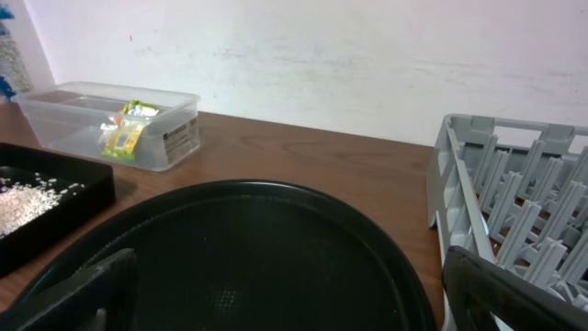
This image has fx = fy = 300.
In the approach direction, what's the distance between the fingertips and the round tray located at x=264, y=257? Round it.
Approximately 18 centimeters.
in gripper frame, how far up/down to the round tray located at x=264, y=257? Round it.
Down: 16 centimeters.
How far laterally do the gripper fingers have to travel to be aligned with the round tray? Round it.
Left: 3 centimeters.
